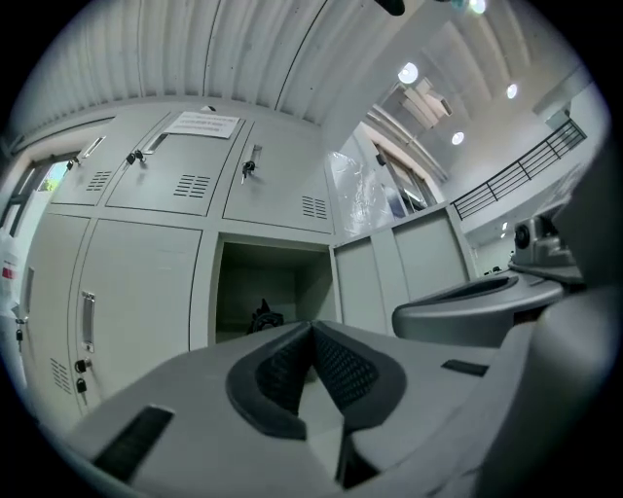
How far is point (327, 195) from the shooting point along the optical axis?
1.324 ft

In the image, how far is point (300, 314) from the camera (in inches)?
22.85

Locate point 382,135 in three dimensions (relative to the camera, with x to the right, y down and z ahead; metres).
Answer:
(2.006, -3.185, 3.314)

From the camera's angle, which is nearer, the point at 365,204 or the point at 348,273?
the point at 348,273

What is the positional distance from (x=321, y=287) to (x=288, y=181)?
1.065ft

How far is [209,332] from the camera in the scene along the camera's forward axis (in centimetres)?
18.8

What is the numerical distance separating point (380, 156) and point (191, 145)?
247.6cm

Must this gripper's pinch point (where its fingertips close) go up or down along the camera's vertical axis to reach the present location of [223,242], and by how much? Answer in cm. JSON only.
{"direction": "up", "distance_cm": 6.4}

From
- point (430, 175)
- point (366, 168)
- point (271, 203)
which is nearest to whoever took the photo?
point (271, 203)

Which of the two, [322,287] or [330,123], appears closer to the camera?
[322,287]

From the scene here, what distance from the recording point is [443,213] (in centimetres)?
19.0

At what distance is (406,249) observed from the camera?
0.769 ft

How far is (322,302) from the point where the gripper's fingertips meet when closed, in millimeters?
349

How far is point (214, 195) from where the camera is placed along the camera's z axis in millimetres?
263

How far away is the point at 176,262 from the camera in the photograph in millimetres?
194

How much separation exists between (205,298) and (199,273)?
0.042 m

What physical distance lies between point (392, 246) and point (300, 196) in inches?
9.54

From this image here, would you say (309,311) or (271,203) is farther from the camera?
(309,311)

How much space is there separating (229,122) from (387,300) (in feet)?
2.129

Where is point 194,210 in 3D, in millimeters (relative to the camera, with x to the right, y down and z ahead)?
(-224, -72, 235)

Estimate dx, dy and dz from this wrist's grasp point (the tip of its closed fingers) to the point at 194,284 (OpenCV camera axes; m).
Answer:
(-0.196, 0.005, 0.087)

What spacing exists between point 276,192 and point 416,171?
21.004ft

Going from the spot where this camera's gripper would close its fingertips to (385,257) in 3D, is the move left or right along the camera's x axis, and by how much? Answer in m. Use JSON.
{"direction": "right", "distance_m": 0.126}

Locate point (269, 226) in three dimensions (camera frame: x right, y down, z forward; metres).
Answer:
(-0.085, -0.045, 0.293)

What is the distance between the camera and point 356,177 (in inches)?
27.16

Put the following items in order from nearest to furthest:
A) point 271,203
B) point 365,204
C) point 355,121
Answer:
1. point 271,203
2. point 365,204
3. point 355,121

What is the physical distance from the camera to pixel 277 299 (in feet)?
2.013
